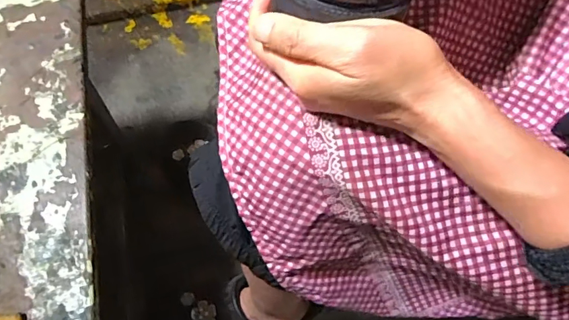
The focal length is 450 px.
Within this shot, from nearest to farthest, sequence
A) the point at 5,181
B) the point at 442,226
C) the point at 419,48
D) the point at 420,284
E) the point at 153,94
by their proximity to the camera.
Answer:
the point at 419,48
the point at 442,226
the point at 5,181
the point at 420,284
the point at 153,94

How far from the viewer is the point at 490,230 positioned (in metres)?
0.295

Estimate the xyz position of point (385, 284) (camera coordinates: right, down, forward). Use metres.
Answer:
(0.082, 0.102, 0.394)

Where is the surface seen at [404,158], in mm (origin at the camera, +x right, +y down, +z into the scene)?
(70, -1, 279)

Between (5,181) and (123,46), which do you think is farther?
(123,46)

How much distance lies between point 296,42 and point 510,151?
0.373 ft

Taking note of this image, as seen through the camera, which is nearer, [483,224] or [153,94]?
[483,224]

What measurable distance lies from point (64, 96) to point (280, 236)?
0.215 m

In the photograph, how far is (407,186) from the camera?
0.282 m

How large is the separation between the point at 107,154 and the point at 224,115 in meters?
0.433

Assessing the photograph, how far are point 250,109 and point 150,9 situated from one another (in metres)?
0.705

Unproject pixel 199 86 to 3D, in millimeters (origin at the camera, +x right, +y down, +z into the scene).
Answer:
(-160, -138, 834)

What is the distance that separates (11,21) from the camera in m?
0.382

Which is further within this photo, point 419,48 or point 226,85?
point 226,85

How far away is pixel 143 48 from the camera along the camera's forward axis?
836mm

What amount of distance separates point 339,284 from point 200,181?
5.40 inches

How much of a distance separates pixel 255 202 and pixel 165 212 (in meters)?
0.436

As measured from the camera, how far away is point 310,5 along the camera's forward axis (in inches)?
9.07

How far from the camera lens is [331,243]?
0.326 metres

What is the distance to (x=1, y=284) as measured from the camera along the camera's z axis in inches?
11.96

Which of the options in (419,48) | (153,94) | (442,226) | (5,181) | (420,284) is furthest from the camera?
(153,94)

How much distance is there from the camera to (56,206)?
327 millimetres

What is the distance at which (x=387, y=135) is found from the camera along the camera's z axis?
27.7 cm
